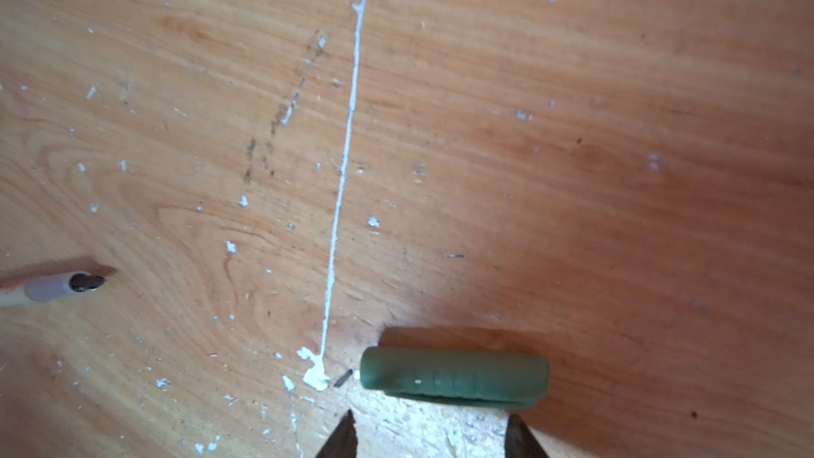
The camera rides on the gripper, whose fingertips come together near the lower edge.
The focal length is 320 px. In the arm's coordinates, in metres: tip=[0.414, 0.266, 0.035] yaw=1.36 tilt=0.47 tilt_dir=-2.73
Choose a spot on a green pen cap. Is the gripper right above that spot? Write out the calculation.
Green pen cap: at (455, 378)
Spot straight below the gripper: (446, 408)
Error right in the image: about 0.005 m
Error up in the image: about 0.014 m
Image right, in the arm's axes = (cos(yaw), sin(yaw)) = (cos(1.36), sin(1.36)) = (0.209, 0.978)
Image up, in the arm's axes = (-sin(yaw), cos(yaw)) = (-0.978, 0.209)
Move = error right * image right + error up * image up = 0.005 * (0.209, 0.978) + 0.014 * (-0.978, 0.209) = (-0.013, 0.008) m
Target = tip + move = (0.414, 0.266) + (-0.013, 0.008) = (0.401, 0.274) m
Length of the move = sqrt((-0.013)^2 + 0.008^2) = 0.015 m
Lined up (within 0.02 m)? 0.015 < 0.02, so yes
